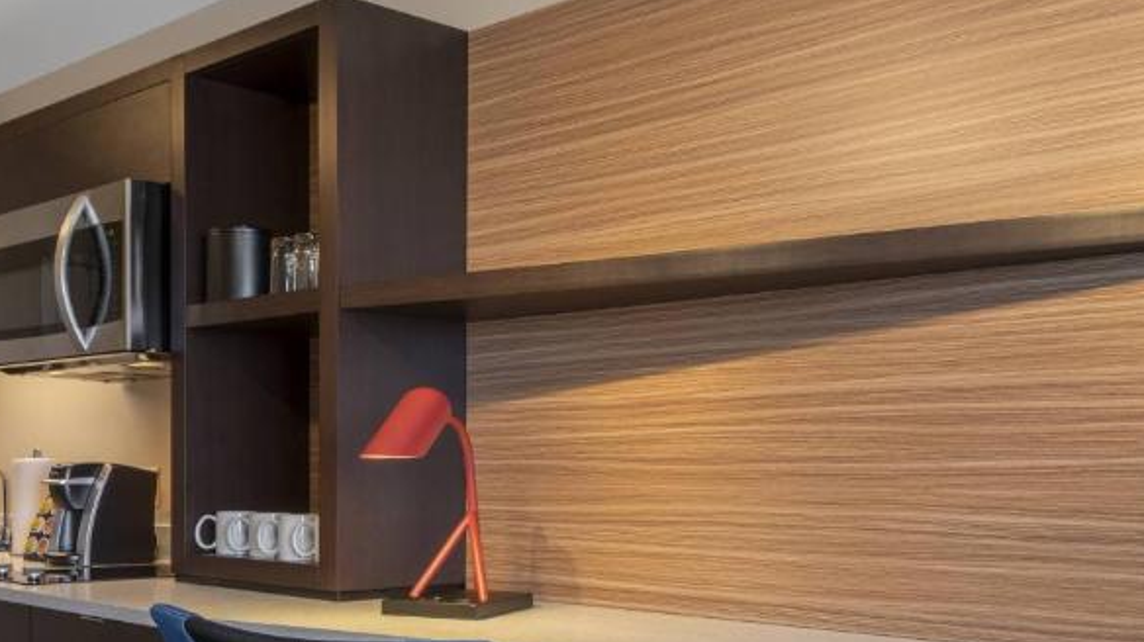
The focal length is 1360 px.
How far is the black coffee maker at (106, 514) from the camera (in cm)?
330.9
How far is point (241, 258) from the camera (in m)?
2.934
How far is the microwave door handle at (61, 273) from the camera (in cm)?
308.0
